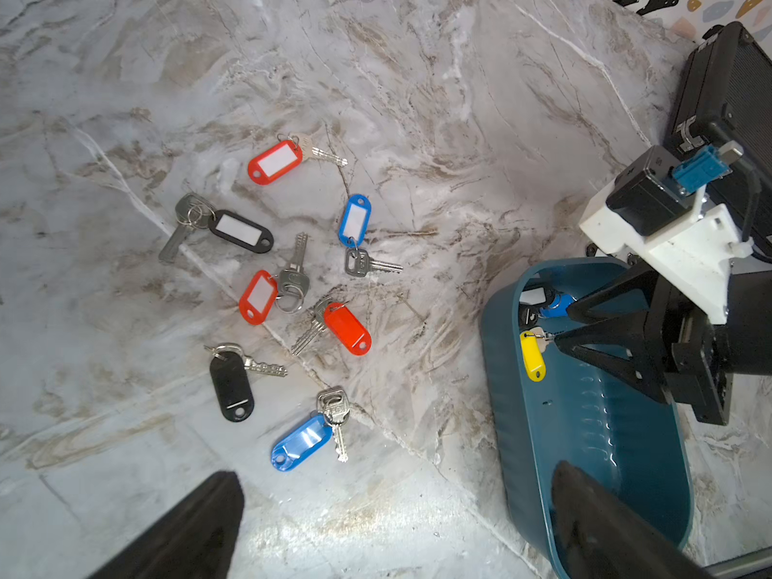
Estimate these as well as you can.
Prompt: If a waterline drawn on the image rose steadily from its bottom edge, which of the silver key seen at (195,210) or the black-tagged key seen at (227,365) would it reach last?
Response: the silver key

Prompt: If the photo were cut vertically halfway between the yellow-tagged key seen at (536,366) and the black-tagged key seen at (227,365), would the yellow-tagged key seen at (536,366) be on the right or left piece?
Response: right

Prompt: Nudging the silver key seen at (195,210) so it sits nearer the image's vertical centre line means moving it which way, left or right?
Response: right

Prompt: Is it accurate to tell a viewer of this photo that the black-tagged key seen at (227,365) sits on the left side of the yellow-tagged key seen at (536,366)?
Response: yes

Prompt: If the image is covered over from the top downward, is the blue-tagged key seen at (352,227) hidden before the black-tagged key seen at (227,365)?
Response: yes

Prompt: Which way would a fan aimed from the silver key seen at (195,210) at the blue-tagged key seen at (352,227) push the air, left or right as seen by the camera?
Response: right

